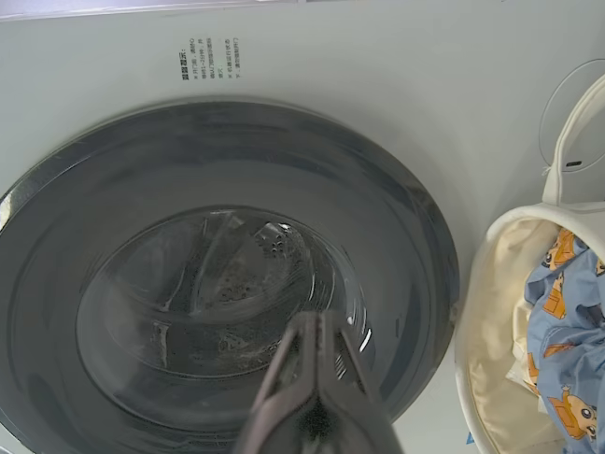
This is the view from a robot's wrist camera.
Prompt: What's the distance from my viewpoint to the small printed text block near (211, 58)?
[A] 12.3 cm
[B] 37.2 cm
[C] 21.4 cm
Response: B

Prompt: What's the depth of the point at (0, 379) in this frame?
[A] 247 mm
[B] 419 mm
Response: B

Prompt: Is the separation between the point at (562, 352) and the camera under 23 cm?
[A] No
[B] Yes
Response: A

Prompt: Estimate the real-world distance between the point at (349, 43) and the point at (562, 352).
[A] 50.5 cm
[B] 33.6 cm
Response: B

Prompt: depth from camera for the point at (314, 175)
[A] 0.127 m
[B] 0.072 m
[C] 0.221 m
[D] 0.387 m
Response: D

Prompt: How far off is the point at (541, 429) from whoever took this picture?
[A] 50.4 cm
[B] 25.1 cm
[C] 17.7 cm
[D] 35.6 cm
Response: A

